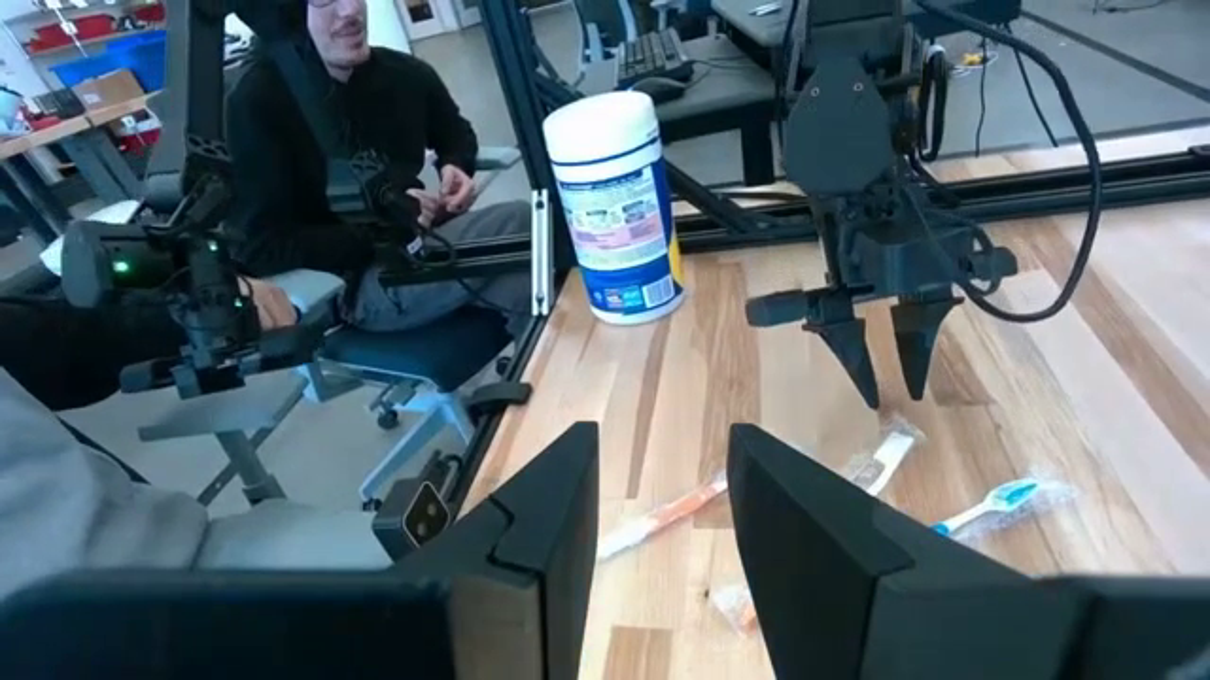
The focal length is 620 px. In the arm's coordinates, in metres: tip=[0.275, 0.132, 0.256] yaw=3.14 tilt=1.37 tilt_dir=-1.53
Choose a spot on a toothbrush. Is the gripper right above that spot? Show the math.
Toothbrush: pixel (1010, 493)
Where the gripper would land: below the image
Error right in the image ≈ 0.189 m
Error up in the image ≈ 0.187 m
Image right, in the arm's axes = (cos(yaw), sin(yaw)) = (cos(3.14), sin(3.14)) = (-1.000, 0.002)
Image up, in the arm's axes = (-sin(yaw), cos(yaw)) = (-0.002, -1.000)
Move = error right × image right + error up × image up = 0.189 × (-1.000, 0.002) + 0.187 × (-0.002, -1.000) = (-0.189, -0.187) m
New position = tip + move = (0.275, 0.132) + (-0.189, -0.187) = (0.086, -0.055) m
Length of the move = √((-0.189)² + (-0.187)²) = 0.266 m
Lined up (within 0.02 m)? 0.266 ≥ 0.02, so no
